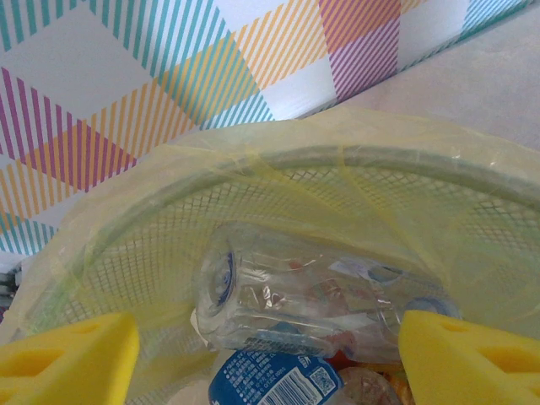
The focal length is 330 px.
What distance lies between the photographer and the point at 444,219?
0.125m

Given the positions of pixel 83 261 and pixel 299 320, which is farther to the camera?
pixel 299 320

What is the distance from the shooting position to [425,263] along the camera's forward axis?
163mm

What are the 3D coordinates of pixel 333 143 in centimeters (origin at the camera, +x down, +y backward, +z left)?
(-2.1, -11.5, -2.4)

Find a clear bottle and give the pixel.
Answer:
[295,295]

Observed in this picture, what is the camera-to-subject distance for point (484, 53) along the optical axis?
1.324 ft

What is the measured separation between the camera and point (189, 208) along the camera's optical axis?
0.139m

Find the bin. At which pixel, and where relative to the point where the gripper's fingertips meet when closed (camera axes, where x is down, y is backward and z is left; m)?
(337, 160), offset (-0.050, -0.024, -0.025)

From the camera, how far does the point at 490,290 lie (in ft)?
0.482

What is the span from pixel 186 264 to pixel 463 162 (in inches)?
5.28

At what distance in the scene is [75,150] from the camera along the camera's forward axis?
367mm

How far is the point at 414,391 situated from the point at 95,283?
127mm

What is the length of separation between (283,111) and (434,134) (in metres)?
0.346

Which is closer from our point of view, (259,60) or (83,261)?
(83,261)

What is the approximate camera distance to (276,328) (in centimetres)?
15.5

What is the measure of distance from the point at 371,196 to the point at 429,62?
38.2 cm

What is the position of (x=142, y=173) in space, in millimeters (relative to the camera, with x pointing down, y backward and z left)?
(-12, -134, 50)

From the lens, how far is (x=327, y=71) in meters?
0.400

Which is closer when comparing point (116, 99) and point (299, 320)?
point (299, 320)
